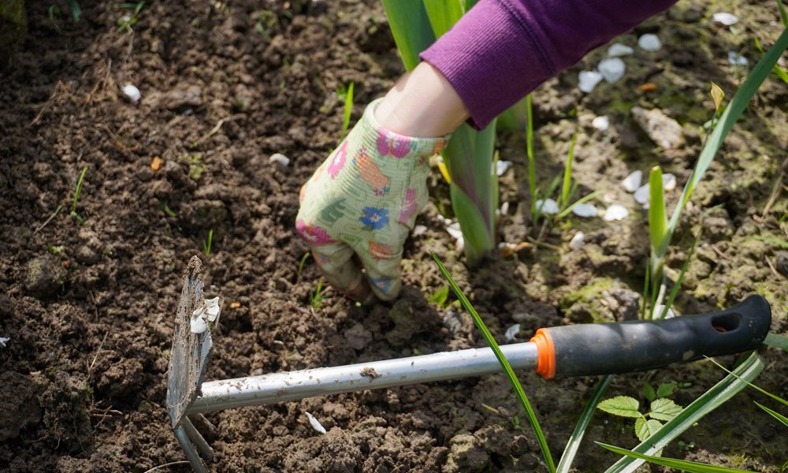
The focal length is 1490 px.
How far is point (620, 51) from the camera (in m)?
1.169
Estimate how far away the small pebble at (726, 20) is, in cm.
118.0
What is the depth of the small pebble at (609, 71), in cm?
115.9
